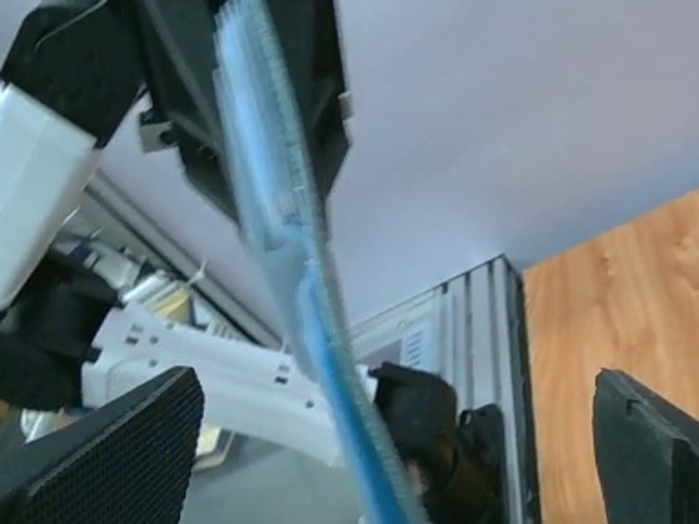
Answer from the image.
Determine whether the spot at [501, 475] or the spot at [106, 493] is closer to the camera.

The spot at [106, 493].

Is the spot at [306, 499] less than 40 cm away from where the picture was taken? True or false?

False.

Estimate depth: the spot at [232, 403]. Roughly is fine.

About 54 cm.

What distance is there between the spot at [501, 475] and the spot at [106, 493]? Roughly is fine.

About 56 cm.

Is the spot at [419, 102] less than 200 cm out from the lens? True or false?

True.

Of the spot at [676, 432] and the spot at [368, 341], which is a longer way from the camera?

The spot at [368, 341].

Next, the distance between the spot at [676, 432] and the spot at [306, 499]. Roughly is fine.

About 72 cm.

